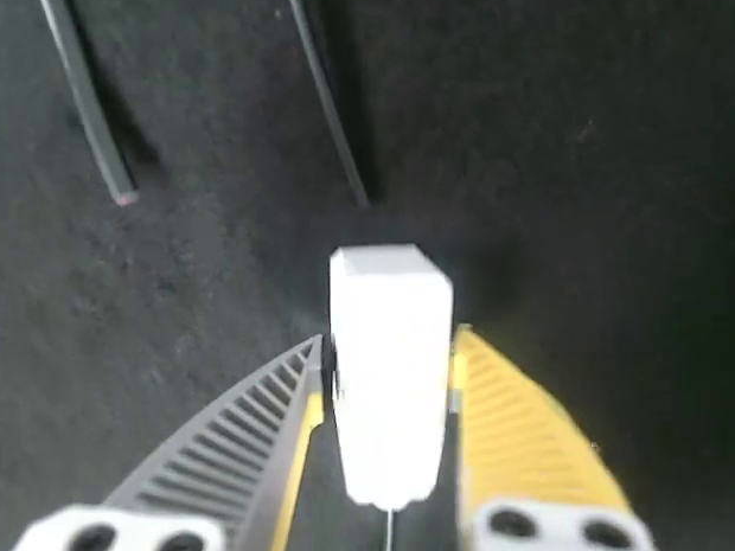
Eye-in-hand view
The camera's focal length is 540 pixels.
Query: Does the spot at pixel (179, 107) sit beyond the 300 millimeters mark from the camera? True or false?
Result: false
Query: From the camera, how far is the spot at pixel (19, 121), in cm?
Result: 11.5 centimeters
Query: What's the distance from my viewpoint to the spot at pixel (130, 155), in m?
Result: 0.118 meters
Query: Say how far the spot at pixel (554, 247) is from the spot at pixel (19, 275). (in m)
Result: 0.126 meters
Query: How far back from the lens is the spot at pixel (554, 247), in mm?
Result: 124 millimeters
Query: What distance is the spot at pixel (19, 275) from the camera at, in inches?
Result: 5.1 inches
